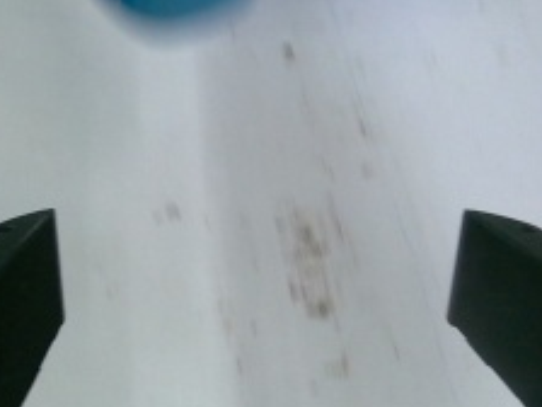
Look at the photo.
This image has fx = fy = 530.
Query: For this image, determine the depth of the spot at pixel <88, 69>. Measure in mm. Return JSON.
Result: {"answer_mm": 345}
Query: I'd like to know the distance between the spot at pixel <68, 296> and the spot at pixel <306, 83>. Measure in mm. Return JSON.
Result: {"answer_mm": 207}
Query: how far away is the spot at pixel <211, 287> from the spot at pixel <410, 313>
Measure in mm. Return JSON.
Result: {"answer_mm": 114}
